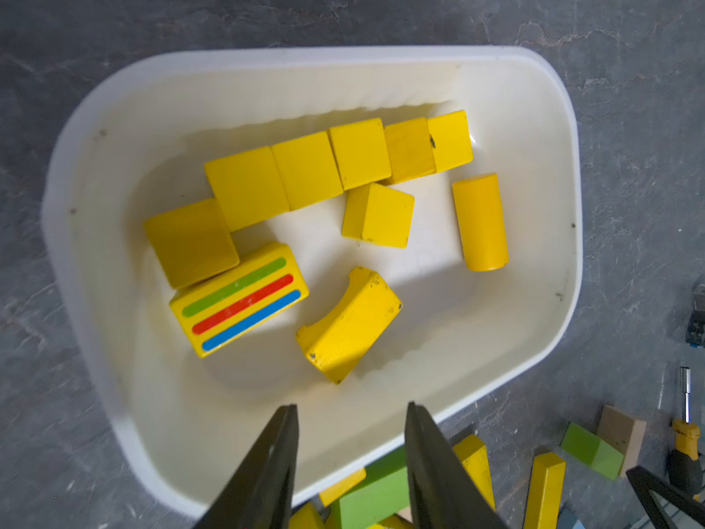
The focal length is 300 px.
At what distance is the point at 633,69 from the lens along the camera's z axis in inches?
11.74

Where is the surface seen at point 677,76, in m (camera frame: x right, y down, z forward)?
(0.369, -0.201, 0.334)

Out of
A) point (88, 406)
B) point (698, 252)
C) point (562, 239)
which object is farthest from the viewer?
point (698, 252)

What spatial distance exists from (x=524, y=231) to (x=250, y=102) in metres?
0.188

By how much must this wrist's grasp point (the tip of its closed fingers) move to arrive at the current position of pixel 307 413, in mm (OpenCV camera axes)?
(-24, 28, 67)

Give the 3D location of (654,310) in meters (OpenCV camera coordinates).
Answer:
(0.374, 0.053, 0.372)

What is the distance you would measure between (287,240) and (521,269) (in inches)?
6.44

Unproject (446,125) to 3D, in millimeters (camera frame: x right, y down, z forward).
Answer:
(56, -78, 175)

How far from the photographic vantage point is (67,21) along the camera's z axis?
12.4cm

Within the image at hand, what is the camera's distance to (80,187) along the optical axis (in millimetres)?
87

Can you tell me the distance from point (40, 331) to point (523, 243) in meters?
0.277

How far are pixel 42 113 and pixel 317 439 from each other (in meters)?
0.186

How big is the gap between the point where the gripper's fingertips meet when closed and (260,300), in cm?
7.1

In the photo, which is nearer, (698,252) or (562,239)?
(562,239)

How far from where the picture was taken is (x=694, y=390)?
451mm

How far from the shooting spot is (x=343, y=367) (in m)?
0.168

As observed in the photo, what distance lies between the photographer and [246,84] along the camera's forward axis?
0.107 m

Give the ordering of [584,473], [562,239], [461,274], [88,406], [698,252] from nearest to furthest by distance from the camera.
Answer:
[88,406] < [562,239] < [461,274] < [584,473] < [698,252]

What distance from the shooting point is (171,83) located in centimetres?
9.3

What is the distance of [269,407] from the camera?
6.72 inches

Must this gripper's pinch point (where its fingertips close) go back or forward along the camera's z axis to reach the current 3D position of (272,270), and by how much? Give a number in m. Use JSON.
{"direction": "forward", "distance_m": 0.047}

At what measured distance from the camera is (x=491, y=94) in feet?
0.561

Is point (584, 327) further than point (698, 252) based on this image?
No

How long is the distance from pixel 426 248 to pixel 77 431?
8.64 inches

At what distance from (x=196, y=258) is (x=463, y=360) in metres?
0.157

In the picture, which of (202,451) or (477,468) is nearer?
(202,451)

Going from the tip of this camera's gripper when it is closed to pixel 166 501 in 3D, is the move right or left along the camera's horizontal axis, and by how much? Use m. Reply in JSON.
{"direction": "left", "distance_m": 0.064}
